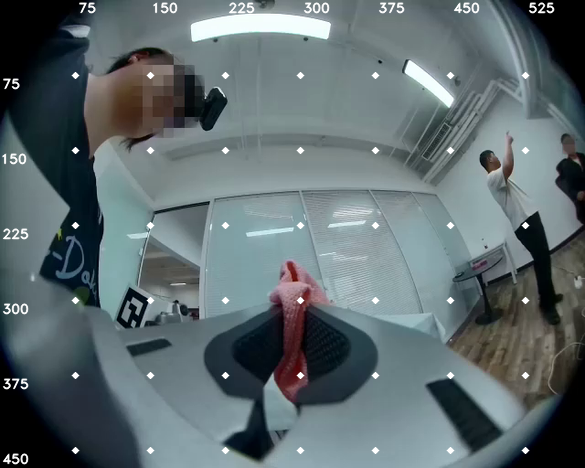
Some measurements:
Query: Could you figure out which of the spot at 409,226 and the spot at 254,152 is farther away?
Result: The spot at 254,152
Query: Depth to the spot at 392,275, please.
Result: 4.4 ft
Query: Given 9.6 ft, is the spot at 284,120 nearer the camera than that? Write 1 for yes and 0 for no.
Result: 1
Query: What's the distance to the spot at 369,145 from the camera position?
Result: 8.2 ft
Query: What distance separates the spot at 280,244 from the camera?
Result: 4.5 ft
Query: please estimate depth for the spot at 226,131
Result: 5.7 ft
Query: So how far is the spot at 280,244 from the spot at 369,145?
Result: 9.6 ft
